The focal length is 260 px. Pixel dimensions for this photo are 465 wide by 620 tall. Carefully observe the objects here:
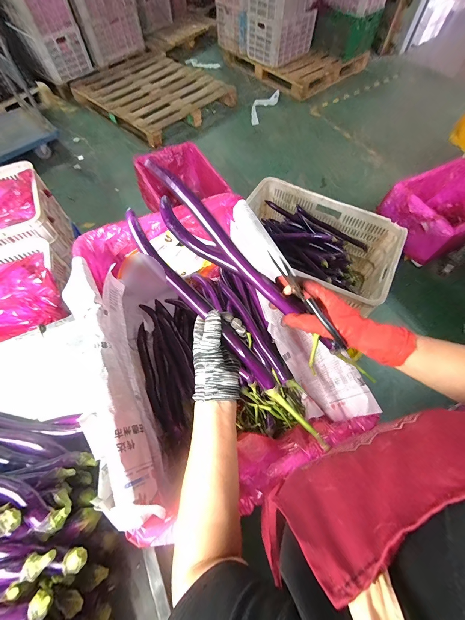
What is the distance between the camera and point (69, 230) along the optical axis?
4.404 feet

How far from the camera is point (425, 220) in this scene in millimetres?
1420

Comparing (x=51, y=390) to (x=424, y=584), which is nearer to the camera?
(x=424, y=584)

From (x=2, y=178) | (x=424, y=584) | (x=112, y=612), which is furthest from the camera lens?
(x=2, y=178)

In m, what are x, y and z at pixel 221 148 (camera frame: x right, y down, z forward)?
(-0.084, -1.263, 2.057)

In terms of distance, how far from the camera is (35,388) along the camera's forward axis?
0.54 metres

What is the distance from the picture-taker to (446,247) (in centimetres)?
139.3

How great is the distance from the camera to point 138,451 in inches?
16.99

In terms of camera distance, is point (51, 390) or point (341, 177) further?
point (341, 177)

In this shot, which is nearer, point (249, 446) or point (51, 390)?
point (249, 446)

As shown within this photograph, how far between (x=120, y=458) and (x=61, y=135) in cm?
272.4

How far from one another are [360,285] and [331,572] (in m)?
1.17

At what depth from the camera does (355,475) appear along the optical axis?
9.50 inches

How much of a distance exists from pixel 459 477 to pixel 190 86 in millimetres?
2933

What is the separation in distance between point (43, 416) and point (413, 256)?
186.4 cm

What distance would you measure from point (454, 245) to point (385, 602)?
65.78 inches

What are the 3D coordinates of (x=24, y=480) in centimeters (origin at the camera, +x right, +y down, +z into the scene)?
(-29.1, 23.8, 36.6)

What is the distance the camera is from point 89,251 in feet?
1.98

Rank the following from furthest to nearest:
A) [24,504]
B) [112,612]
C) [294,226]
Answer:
[294,226] > [112,612] > [24,504]

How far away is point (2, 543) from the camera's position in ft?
1.06

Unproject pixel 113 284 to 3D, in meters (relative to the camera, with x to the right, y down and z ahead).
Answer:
(-0.296, -0.063, 0.653)

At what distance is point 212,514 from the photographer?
0.31 meters

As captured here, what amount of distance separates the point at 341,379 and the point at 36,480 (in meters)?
0.51
